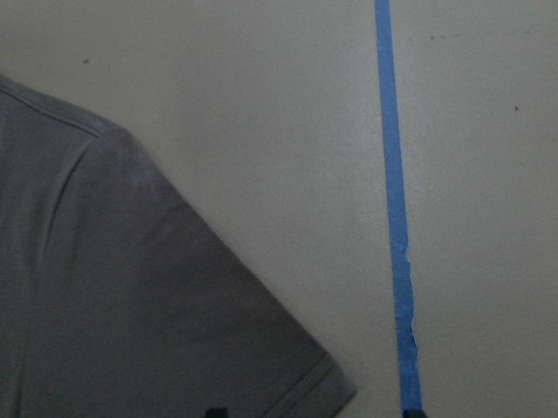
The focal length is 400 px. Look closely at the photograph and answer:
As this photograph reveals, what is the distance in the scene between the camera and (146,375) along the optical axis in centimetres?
21.6

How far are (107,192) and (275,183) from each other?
108 mm

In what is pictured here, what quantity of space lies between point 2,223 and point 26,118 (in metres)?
0.08

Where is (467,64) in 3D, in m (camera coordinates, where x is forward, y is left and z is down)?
(0.262, -0.122, -0.093)

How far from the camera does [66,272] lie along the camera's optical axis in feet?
0.79

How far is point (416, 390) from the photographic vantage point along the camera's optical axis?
0.654 feet

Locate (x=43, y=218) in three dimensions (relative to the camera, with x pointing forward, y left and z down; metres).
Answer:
(0.256, 0.151, 0.007)

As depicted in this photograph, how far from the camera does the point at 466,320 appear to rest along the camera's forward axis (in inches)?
8.20

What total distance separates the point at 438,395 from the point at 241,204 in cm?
14.7

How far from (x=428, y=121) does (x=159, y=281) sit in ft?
0.62

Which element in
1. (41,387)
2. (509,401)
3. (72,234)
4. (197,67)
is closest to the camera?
(509,401)

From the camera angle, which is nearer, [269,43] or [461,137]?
[461,137]

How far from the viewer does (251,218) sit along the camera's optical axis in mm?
241

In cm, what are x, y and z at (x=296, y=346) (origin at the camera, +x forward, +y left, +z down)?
(21.3, -0.8, 7.3)

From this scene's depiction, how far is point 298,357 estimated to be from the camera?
21.1 cm

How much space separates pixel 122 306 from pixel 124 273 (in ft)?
0.07

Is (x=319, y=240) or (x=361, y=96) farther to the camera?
(x=361, y=96)

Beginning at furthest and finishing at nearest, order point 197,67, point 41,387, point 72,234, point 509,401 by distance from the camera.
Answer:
point 197,67 → point 72,234 → point 41,387 → point 509,401

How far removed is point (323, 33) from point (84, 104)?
0.18 meters

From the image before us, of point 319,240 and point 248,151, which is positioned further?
point 248,151

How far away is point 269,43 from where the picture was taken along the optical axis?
28.5cm

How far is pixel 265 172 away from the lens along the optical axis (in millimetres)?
250

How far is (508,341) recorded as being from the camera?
20.2 centimetres
